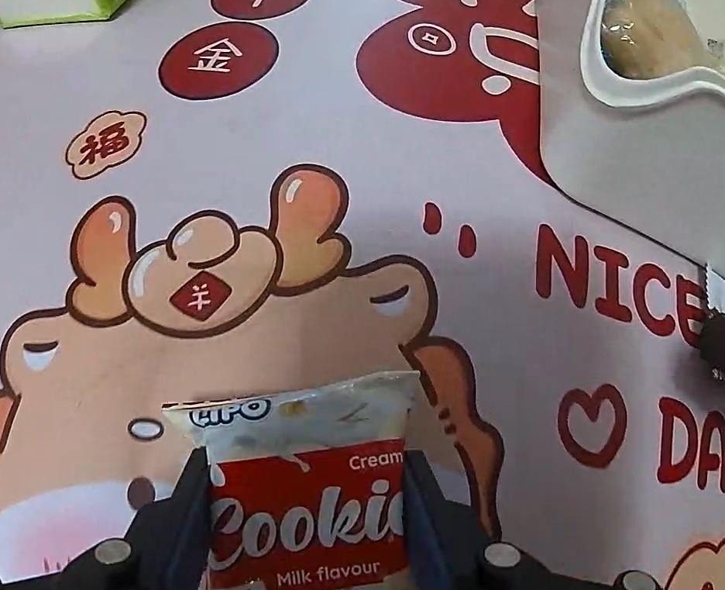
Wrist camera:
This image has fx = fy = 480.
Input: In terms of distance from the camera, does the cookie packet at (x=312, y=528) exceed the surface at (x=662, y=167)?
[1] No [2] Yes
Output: 1
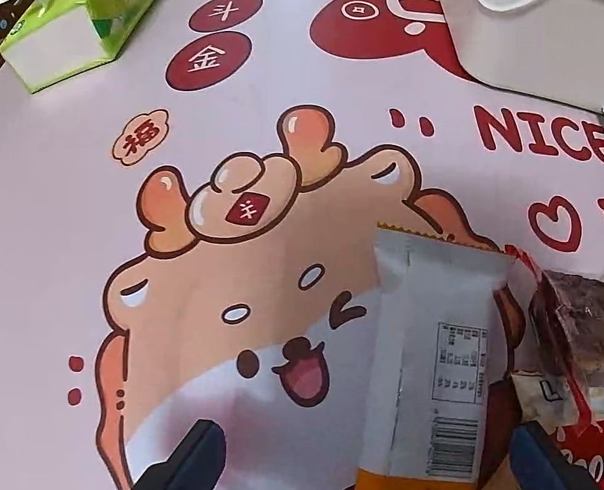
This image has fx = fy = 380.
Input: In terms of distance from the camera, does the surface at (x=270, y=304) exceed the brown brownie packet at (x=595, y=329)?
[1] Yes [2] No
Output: 1
